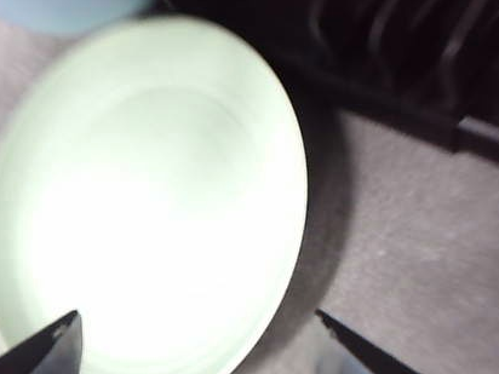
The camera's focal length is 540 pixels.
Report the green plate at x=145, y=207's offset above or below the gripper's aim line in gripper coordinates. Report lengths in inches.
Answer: Go 1.2 in down.
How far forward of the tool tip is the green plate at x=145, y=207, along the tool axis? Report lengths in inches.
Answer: 6.4 in or so.
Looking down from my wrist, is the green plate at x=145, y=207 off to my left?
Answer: Yes.
